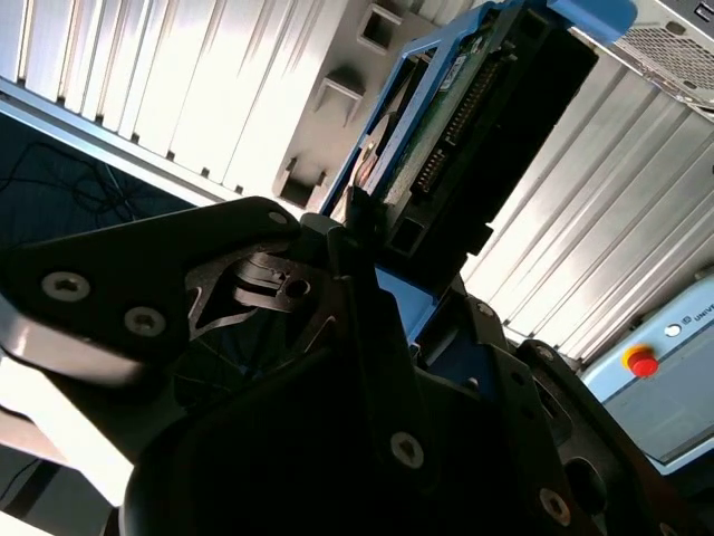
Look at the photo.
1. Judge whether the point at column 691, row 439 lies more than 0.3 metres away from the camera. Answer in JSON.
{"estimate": true}
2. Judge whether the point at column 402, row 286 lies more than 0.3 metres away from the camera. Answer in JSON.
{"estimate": false}
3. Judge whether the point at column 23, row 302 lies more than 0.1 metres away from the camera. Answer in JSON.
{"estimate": false}
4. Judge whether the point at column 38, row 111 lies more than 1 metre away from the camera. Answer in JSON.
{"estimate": false}
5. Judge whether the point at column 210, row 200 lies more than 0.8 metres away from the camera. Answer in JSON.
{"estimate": false}
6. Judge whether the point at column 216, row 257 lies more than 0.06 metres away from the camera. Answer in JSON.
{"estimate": true}
